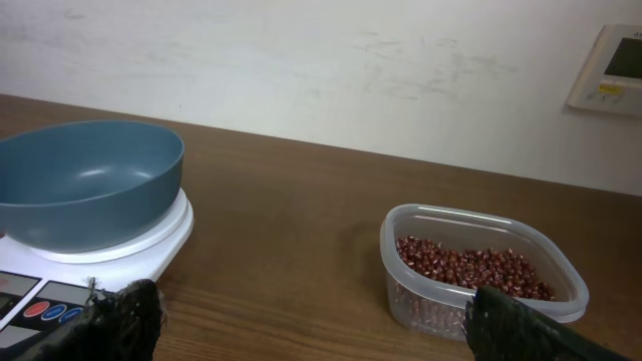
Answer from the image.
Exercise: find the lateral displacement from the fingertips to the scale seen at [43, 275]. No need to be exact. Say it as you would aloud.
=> Left by twenty-three centimetres.
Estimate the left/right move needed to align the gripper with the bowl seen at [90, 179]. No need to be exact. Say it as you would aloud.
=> Left by twenty-five centimetres.
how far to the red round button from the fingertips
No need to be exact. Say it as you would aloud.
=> Twenty-seven centimetres.
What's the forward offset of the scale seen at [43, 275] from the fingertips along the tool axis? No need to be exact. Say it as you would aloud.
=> Fourteen centimetres.
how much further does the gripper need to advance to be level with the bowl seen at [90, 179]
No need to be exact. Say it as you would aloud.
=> Twenty-five centimetres.
